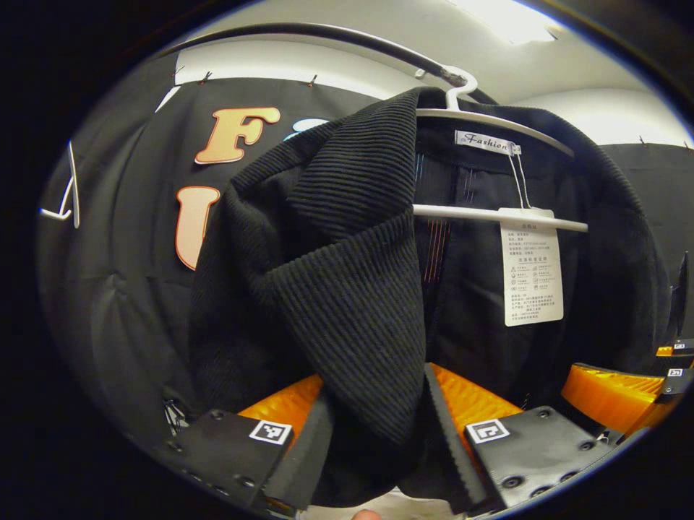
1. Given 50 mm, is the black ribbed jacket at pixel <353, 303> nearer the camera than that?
no
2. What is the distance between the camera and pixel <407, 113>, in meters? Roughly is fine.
0.12
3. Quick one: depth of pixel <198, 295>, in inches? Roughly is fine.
6
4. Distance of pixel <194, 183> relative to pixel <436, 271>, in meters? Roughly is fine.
0.76
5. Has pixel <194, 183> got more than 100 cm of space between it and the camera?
no
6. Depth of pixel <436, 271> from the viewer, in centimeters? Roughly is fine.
15
